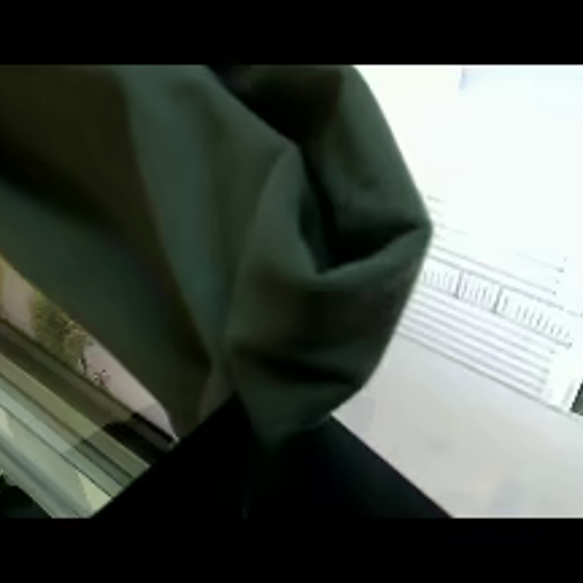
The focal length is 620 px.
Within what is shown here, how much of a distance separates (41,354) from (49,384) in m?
0.028

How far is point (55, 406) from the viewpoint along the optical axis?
1.633 ft

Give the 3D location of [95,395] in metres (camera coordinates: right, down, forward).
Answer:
(-0.152, 0.080, 0.468)

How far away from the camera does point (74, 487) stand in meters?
0.530

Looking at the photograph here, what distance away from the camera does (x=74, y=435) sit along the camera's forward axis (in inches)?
19.40

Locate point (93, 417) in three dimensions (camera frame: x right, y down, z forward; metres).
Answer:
(-0.155, 0.098, 0.472)

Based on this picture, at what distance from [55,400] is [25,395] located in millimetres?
45

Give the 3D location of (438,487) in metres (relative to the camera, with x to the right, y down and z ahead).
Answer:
(0.073, 0.097, 0.307)

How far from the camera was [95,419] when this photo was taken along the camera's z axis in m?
0.470

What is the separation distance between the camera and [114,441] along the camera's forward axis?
1.515ft

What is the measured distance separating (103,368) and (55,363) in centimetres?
6.6

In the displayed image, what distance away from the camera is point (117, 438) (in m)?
0.460

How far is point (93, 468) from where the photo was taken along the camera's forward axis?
0.494 metres

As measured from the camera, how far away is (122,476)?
0.469 metres

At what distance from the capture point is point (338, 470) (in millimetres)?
111
